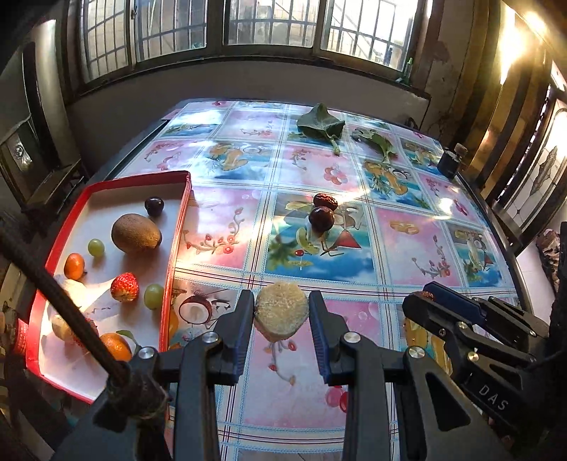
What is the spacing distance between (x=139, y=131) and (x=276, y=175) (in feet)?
4.75

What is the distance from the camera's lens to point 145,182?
10.42 inches

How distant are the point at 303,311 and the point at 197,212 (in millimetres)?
207

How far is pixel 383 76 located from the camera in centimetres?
94.1

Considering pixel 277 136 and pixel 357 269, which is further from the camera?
pixel 277 136

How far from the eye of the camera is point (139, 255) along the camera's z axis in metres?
0.21

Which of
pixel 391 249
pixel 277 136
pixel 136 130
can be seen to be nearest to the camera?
pixel 391 249

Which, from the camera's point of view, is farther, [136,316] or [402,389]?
[136,316]

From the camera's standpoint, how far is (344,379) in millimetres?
62

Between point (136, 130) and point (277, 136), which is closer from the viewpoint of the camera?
point (277, 136)

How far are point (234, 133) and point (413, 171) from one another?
0.38 m

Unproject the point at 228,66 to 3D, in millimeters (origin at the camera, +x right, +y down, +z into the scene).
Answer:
(-294, -961, 909)

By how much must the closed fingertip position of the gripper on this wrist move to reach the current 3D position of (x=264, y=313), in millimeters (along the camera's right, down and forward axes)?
(-8, 2, -26)

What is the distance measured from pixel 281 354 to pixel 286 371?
0.02m

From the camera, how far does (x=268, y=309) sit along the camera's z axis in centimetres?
10.5

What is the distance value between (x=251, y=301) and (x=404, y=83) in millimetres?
1498

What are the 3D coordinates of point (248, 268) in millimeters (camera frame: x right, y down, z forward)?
(-33, 29, 217)

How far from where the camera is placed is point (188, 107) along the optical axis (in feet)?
1.58

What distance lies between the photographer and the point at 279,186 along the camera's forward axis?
0.985 feet

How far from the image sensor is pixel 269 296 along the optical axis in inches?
4.27

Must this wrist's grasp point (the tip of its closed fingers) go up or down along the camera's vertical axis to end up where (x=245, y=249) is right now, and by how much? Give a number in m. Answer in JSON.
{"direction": "up", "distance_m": 0.025}

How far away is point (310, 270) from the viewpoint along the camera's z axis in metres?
0.22

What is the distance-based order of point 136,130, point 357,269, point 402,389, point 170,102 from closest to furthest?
1. point 402,389
2. point 357,269
3. point 170,102
4. point 136,130

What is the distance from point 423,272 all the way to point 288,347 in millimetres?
189

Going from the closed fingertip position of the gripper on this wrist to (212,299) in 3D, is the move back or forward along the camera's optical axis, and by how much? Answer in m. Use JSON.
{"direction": "forward", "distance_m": 0.062}

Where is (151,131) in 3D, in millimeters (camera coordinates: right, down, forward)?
(-309, -258, 408)

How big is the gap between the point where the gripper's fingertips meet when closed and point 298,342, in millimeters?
71
